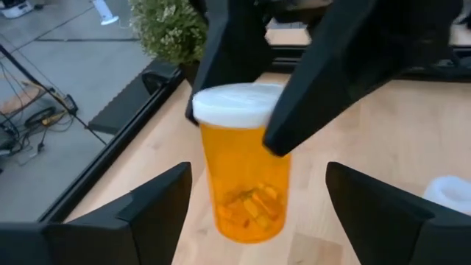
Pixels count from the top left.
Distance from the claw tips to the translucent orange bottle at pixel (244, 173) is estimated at 2 cm.
